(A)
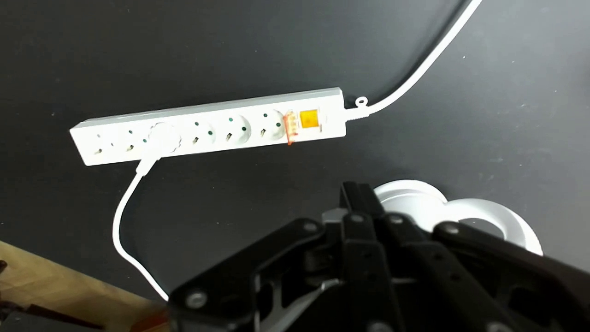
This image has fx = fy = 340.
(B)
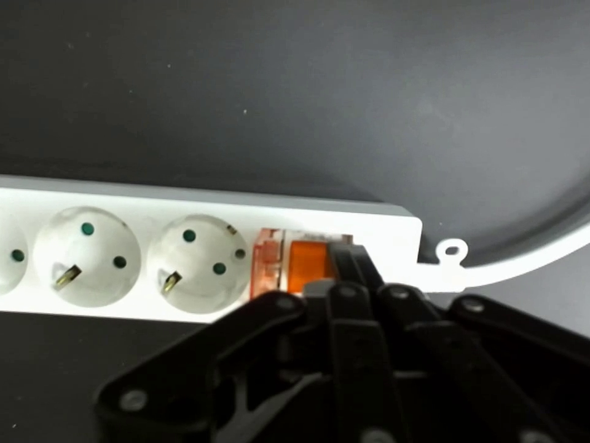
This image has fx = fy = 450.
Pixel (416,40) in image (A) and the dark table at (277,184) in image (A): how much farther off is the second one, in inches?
3.5 inches

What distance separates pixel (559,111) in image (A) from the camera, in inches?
16.0 inches

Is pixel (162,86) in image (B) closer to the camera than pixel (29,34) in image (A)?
Yes

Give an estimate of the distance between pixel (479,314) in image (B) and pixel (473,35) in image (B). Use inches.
5.6 inches

